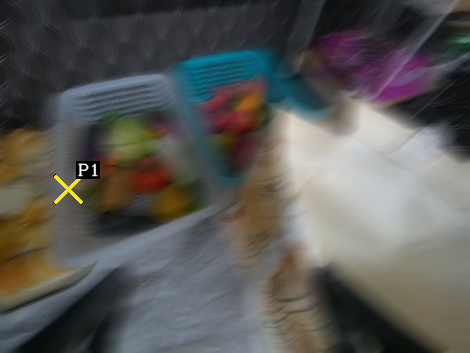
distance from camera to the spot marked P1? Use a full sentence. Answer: The camera's distance to the spot marked P1 comes out to 34 cm.
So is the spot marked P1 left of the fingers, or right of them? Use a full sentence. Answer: Measured against the claw, the spot marked P1 lies left.
